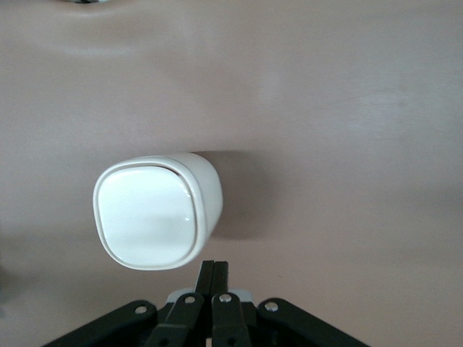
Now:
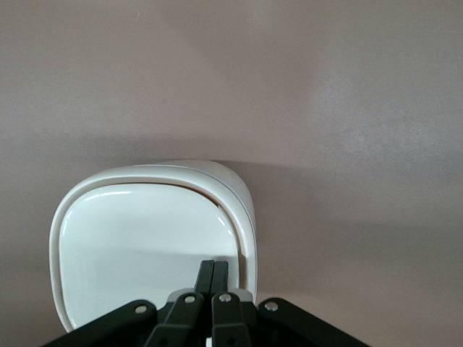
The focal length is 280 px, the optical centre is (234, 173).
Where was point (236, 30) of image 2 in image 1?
[195, 62]
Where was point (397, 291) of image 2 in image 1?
[329, 229]
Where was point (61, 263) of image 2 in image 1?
[101, 215]
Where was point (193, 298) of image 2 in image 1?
on the gripper
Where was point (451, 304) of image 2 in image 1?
[367, 234]
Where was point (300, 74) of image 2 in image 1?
[241, 86]
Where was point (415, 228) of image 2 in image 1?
[335, 183]
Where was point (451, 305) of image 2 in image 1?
[367, 235]
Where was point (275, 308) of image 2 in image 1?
on the gripper
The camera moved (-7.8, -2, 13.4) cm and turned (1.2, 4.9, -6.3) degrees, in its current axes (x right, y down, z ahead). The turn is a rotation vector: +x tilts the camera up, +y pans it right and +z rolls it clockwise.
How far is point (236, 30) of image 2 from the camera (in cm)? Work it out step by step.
In image 1: (195, 62)
Lens distortion: small
Without the rotation = (195, 62) rotated by (-1.2, -4.9, 6.3) degrees = (183, 62)
Disparity in x = 183 − 236 = -53 px
Pixels from centre = 183 − 234 = -51 px
Depth = (focal length × move right − pixels from centre × move ahead) ÷ disparity = (280 × (-7.8) − (-51) × 13.4) ÷ (-53) = (-2184 − (-683.4)) ÷ (-53) = -1500.6 ÷ (-53) = 28.3 cm
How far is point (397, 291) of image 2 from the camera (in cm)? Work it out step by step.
In image 1: (329, 229)
Lens distortion: small
Without the rotation = (329, 229) rotated by (-1.2, -4.9, 6.3) degrees = (297, 242)
Disparity in x = 297 − 397 = -100 px
Pixels from centre = 297 − 234 = 63 px
Depth = (focal length × move right − pixels from centre × move ahead) ÷ disparity = (280 × (-7.8) − 63 × 13.4) ÷ (-100) = (-2184 − 844.2) ÷ (-100) = -3028.2 ÷ (-100) = 30.3 cm
